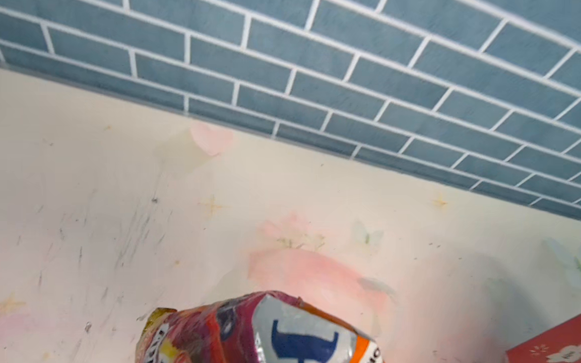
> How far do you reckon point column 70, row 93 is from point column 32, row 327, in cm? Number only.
25.7
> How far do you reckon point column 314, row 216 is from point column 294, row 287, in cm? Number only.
9.3
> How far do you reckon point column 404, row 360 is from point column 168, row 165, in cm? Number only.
33.7
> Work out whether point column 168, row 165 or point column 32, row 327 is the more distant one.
point column 168, row 165
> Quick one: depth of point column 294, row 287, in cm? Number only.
36.0
